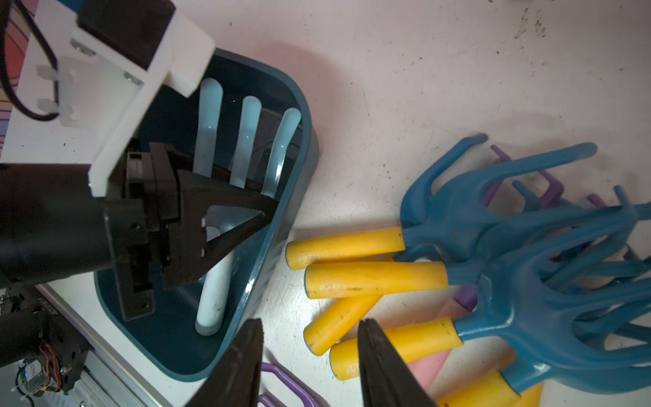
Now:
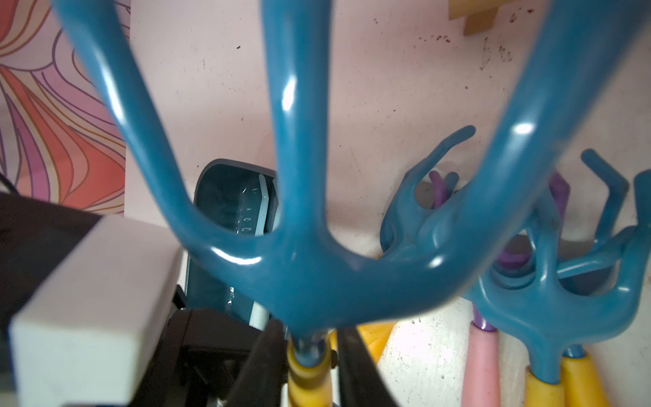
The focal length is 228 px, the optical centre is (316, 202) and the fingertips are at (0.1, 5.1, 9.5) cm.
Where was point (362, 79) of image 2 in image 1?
[393, 15]
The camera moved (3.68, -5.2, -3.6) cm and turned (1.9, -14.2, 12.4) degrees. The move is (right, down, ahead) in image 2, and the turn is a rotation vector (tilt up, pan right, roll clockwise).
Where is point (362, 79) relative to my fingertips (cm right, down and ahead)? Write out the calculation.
Same point in image 1: (393, 15)
Lens distortion: small
Without the rotation = (393, 15) rotated by (-1.9, 14.2, -12.4) degrees = (412, -9)
Parallax in y = -9 - 79 = -88 px
Pixels from centre = -9 - 202 = -211 px
Depth = (focal length · move down - pixels from centre · move ahead) / parallax = (228 · (-5.2) - (-211) · (-3.6)) / (-88) = (-1185.6 - 759.6) / (-88) = -1945.2 / (-88) = 22.1 cm
Right of the camera ≈ 4.6 cm
Down from the camera ≈ -11.1 cm
From the fingertips = (right, down, depth) - fingertips = (4.6, -11.1, 22.1) - (0.1, 5.1, 9.5) = (4.5, -16.2, 12.6) cm
Between the fingers? no
